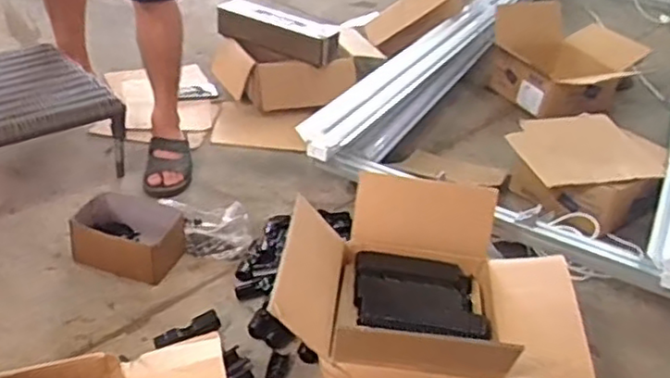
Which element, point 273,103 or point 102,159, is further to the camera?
point 273,103

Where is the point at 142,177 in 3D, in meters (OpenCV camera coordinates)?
(-0.450, -0.027, 1.533)

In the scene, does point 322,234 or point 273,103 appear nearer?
point 322,234

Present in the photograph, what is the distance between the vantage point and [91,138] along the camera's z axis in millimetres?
1692

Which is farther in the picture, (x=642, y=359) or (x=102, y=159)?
(x=102, y=159)

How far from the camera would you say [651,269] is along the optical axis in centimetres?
122.2

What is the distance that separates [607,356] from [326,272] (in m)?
0.563

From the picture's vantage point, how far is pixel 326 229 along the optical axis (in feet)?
3.890

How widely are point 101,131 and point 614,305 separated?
1.290m

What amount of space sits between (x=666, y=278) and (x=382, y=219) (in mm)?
525

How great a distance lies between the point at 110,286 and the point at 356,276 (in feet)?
1.572

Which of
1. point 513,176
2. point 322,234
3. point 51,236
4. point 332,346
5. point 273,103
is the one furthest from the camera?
point 273,103

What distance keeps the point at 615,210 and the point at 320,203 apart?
67.3 centimetres

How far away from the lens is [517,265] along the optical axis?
1.153 m

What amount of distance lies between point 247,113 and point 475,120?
27.04 inches

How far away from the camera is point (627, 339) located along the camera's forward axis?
4.280ft

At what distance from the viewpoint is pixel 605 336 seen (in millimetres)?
1296

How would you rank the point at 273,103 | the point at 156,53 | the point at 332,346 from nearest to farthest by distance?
the point at 332,346 < the point at 156,53 < the point at 273,103

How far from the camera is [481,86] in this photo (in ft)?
7.091

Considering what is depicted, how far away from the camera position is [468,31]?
82.47 inches

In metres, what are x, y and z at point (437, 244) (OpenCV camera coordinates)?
(0.195, 0.105, 1.261)

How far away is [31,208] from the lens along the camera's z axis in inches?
56.03

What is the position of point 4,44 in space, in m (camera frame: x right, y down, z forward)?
(-1.051, -0.457, 2.094)
